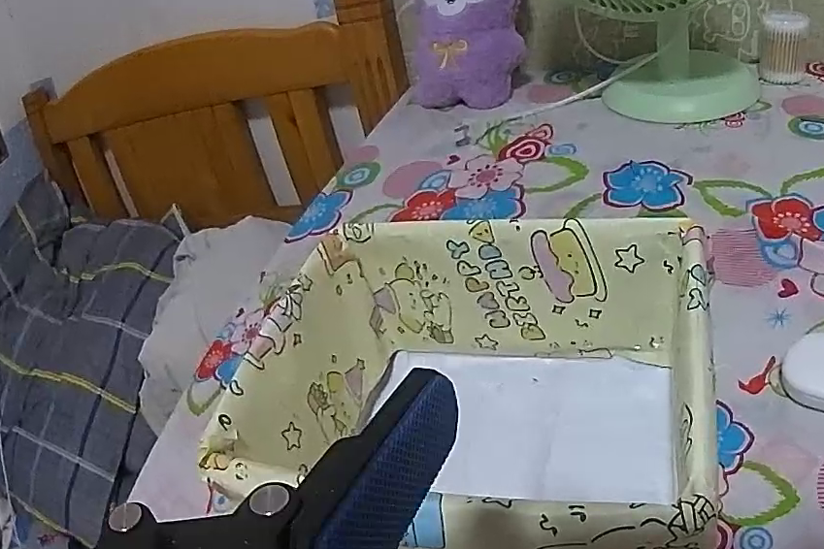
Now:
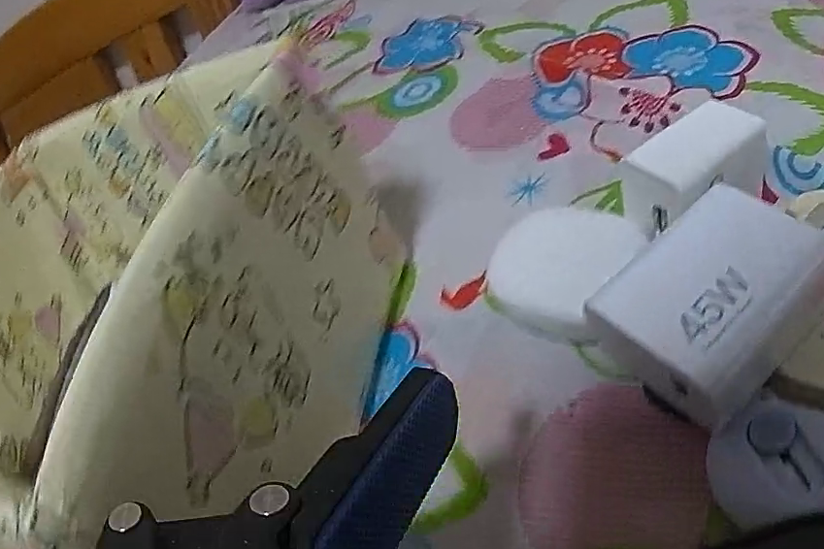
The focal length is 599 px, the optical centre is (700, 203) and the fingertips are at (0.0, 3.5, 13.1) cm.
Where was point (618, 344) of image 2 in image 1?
out of view
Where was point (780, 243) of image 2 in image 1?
out of view
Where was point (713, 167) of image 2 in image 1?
out of view
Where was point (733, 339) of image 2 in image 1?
out of view
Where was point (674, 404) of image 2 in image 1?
out of view
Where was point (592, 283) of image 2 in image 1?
out of view
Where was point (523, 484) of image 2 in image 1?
[820, 493]
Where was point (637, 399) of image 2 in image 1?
out of view
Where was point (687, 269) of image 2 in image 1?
out of view
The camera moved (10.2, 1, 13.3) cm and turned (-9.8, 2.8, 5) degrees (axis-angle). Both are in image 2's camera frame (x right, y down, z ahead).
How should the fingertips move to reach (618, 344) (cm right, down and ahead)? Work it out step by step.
Match in image 1: out of view, so can't triangulate
Depth by eye ≈ 15.1 cm
Right of the camera = (x - centre x) * depth / focal length = (618 - 700) * 15.1 / 599 = -2.1 cm
Down from the camera = (y - centre y) * depth / focal length = (344 - 203) * 15.1 / 599 = 3.6 cm
From the fingertips = (right, down, depth) - fingertips = (-2.1, 3.6, 15.1) - (0.0, 3.5, 13.1) = (-2.1, 0.1, 2.0) cm
Between the fingers? no
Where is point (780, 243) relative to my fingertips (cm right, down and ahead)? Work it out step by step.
Match in image 1: out of view, so can't triangulate
Depth by eye ≈ 15.8 cm
Right of the camera = (x - centre x) * depth / focal length = (780 - 700) * 15.8 / 599 = 2.1 cm
Down from the camera = (y - centre y) * depth / focal length = (243 - 203) * 15.8 / 599 = 1.1 cm
From the fingertips = (right, down, depth) - fingertips = (2.1, 1.1, 15.8) - (0.0, 3.5, 13.1) = (2.1, -2.4, 2.7) cm
Between the fingers? no
